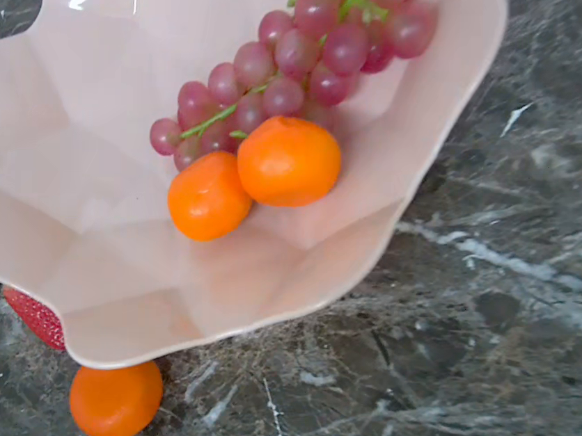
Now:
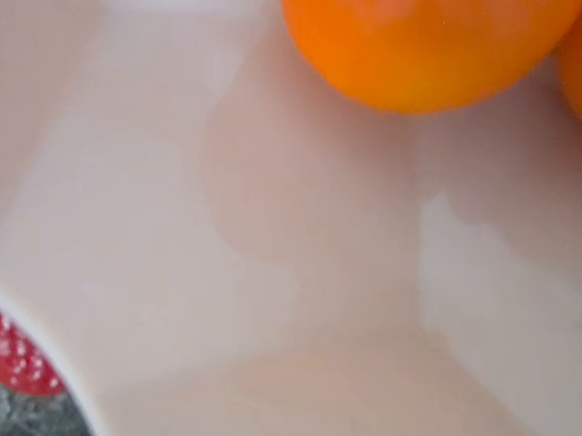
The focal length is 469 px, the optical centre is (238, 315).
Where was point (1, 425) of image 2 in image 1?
[54, 375]
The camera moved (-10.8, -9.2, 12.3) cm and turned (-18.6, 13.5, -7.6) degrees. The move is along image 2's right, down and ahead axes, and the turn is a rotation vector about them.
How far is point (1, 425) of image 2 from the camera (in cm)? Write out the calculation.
Same point in image 1: (54, 375)
Lens distortion: small, but non-square pixels can throw off triangulation
Estimated depth ~ 10.7 cm
